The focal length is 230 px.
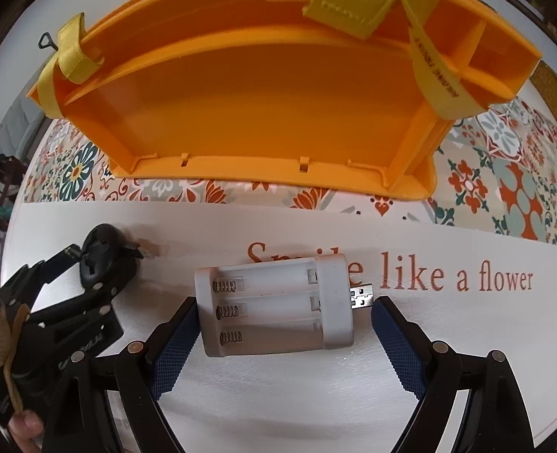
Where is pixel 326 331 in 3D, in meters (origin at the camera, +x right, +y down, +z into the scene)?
(0.022, 0.049, 0.098)

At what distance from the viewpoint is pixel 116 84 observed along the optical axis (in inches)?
3.44

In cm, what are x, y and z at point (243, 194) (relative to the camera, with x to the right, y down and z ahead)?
(-2.6, -2.4, 17.4)

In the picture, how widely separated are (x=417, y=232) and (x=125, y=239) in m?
0.243

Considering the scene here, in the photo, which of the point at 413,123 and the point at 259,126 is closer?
the point at 413,123

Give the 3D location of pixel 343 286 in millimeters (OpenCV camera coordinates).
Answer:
(30, 28, 101)

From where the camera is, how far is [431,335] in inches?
4.87

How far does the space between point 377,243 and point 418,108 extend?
9.5 centimetres

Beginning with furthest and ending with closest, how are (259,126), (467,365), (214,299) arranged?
(259,126) > (214,299) > (467,365)

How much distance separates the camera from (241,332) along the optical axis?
0.106m

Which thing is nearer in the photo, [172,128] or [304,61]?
[304,61]

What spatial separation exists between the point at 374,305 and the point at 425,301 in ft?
0.204

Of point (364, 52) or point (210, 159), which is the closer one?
point (364, 52)

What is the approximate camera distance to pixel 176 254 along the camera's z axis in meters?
0.165

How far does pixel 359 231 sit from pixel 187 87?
0.140 meters

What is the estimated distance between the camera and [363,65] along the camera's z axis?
0.234 feet

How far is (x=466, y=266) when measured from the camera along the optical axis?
0.135 meters

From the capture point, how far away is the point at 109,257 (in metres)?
0.148

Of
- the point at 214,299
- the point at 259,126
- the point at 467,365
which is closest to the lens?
the point at 467,365

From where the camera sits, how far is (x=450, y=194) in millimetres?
154

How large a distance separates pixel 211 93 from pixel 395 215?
0.145 meters

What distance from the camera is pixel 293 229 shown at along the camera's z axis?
6.33 inches

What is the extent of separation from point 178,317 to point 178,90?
11.4 centimetres
